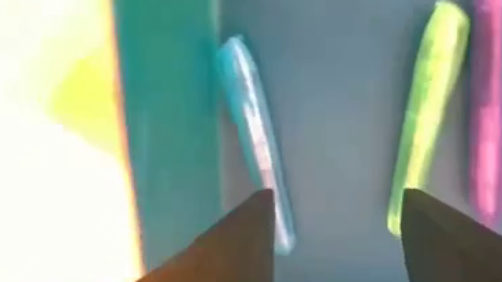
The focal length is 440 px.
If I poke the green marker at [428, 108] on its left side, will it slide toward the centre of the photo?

no

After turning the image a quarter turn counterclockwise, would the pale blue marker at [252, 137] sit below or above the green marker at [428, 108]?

below

